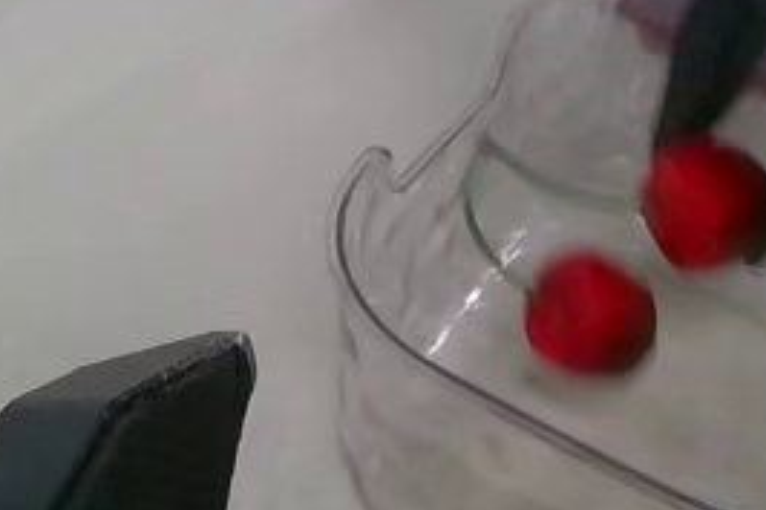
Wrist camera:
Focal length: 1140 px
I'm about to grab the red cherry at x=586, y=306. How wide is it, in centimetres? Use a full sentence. The red cherry at x=586, y=306 is approximately 3.1 centimetres in width.
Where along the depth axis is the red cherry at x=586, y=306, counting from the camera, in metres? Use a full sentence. The red cherry at x=586, y=306 is at a depth of 0.268 metres.
